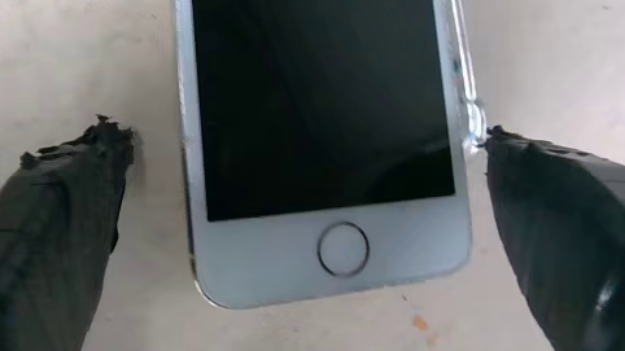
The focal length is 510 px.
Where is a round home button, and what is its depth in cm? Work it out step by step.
Position in the image: (344, 244)
Edge pixels: (343, 223), (343, 276)
Span in pixels = 276 - 223 = 53 px
Physical span: about 1.0 cm
Depth = focal length * physical span / span in pixels = 510 * 1.0 / 53 = 9.6 cm
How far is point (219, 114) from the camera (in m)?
0.095
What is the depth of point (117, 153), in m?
0.102
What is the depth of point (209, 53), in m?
0.096
